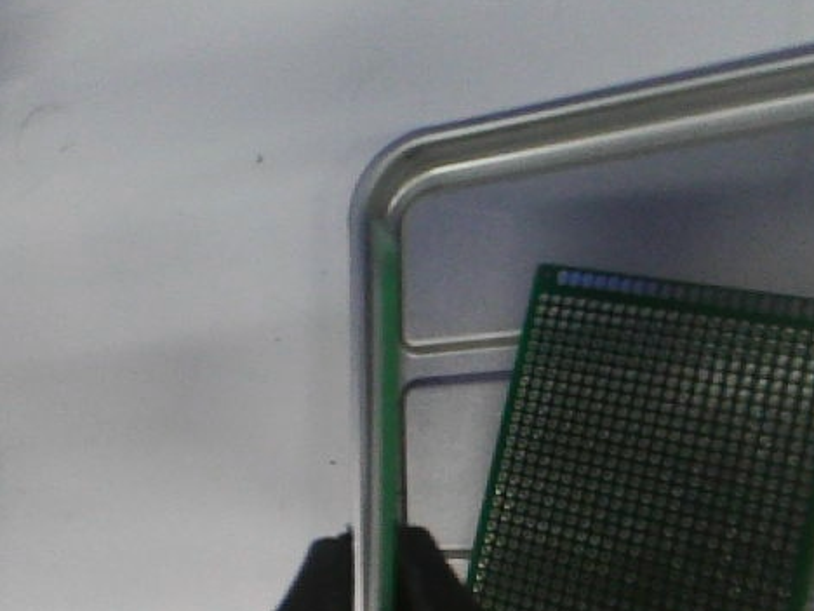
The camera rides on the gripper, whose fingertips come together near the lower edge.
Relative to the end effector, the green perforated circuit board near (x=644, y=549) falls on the right.
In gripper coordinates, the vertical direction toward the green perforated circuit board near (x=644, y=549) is down.
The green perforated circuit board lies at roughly 16.6 cm from the camera.
